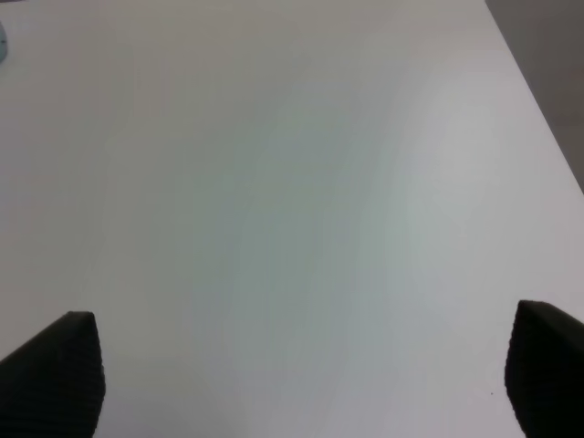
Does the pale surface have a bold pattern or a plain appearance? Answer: The pale surface has a plain appearance without any bold pattern.
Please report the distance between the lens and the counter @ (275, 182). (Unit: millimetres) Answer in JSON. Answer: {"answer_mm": 454}
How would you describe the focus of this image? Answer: The image is somewhat soft, with little fine detail visible.
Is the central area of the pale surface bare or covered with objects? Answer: The central area of the pale surface is bare.
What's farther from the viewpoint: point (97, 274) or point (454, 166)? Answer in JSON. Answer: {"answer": "point (454, 166)"}
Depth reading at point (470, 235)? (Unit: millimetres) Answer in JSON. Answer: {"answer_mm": 429}
